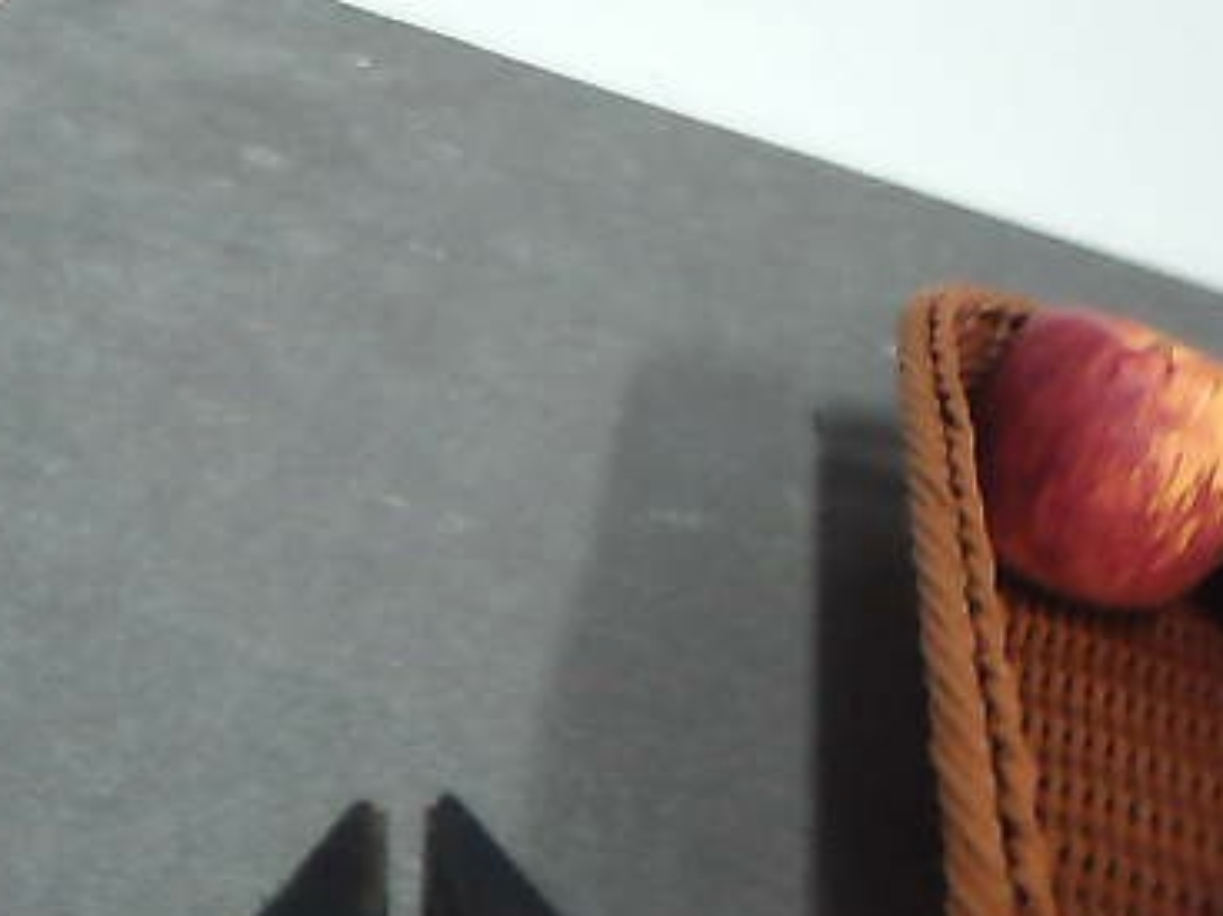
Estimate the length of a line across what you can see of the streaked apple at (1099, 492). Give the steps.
Physical span ≈ 6.8 cm
Endpoints: (1063, 594), (1156, 333)
Span in the image = √((1156 - 1063)² + (594 - 333)²) = 277 px
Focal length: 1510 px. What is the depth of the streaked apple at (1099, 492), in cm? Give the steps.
Distance from the camera = focal length × physical span / span in the image = 1510 × 6.8 / 277 = 37.1 cm
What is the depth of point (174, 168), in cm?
51.4
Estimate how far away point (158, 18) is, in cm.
64.1
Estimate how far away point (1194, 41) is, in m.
0.657
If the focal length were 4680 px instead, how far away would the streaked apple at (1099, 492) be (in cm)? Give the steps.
Distance from the camera = focal length × physical span / span in the image = 4680 × 6.8 / 277 = 114.9 cm
